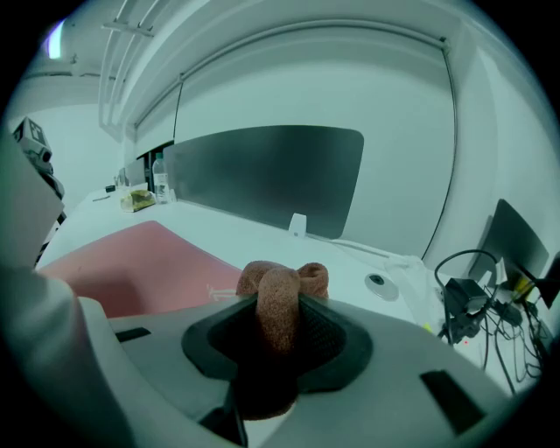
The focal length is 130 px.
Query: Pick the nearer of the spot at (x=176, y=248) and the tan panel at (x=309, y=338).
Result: No tan panel in this image.
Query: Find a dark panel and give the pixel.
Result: (x=262, y=175)
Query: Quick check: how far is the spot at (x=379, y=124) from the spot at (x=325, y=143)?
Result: 5 inches.
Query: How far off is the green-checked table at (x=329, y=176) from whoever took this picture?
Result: Green-checked table not visible.
